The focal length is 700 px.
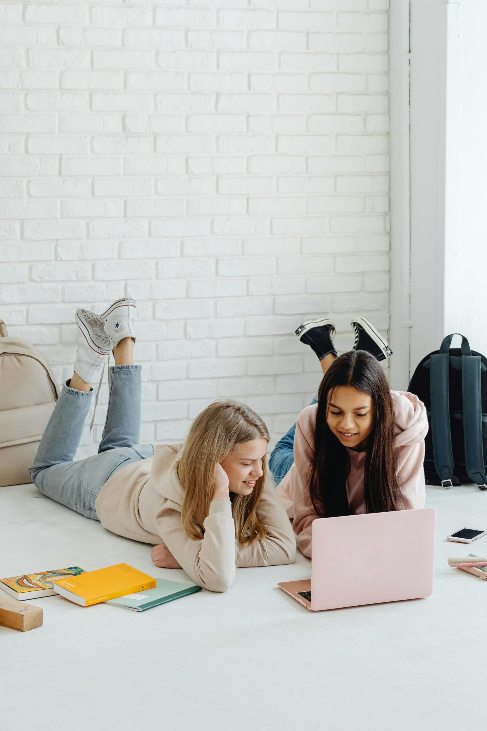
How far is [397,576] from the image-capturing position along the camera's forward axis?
5.25 ft

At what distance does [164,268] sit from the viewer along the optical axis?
299cm

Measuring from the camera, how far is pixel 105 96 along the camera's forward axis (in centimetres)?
287

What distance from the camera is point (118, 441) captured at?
8.27 ft

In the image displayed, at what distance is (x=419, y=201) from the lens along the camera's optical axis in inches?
120

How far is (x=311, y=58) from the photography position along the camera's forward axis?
9.96 ft

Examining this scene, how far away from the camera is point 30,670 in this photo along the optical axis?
1.33 metres

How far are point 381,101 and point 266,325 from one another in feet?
3.72

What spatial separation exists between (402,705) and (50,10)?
2766 millimetres

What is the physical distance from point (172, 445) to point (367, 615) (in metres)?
0.71

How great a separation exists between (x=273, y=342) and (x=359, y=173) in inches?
33.8

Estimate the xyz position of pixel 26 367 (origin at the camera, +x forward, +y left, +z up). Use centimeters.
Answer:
(274, 85, -1)

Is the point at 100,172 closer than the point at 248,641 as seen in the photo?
No

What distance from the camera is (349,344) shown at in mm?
3178

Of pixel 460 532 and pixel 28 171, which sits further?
pixel 28 171

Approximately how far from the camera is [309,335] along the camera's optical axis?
9.73ft

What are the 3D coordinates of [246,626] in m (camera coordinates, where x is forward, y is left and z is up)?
(1.52, -0.01, -0.57)

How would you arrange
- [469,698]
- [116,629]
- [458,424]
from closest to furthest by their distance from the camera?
1. [469,698]
2. [116,629]
3. [458,424]

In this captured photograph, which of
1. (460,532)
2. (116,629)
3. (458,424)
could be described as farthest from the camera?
(458,424)

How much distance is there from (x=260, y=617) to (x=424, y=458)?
1365 mm

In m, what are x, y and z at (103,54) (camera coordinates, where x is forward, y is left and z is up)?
(2.85, 0.57, 1.27)

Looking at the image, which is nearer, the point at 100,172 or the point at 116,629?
the point at 116,629

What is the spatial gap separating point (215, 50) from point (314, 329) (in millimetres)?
1249
